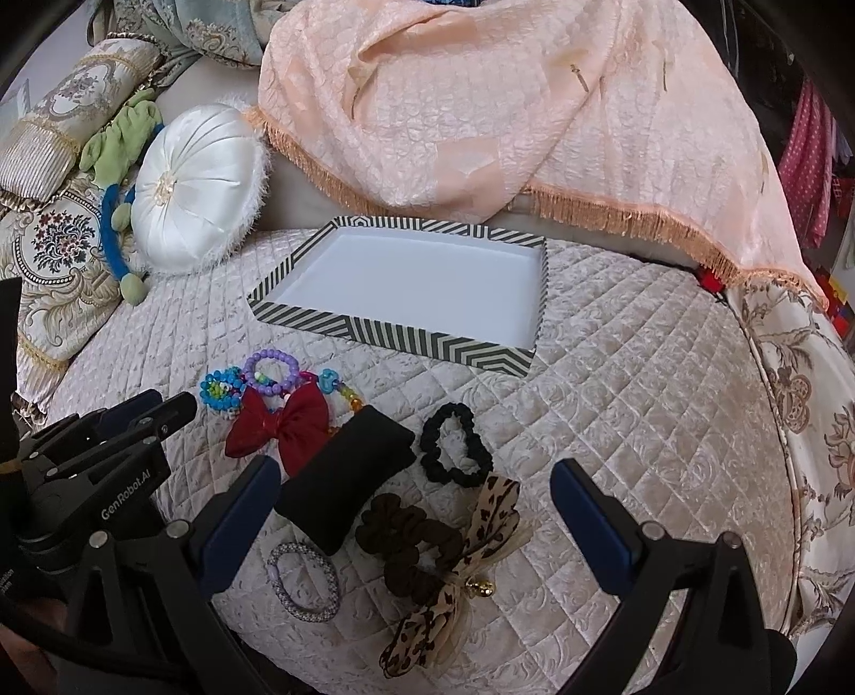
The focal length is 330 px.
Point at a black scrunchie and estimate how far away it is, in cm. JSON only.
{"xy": [452, 476], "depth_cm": 22.4}
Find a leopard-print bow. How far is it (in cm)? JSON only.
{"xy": [481, 535], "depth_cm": 17.6}
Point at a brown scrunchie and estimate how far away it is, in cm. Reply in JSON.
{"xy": [406, 540], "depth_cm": 18.5}
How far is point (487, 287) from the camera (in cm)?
38.5
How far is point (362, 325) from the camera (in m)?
0.32
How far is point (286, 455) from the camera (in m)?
0.24
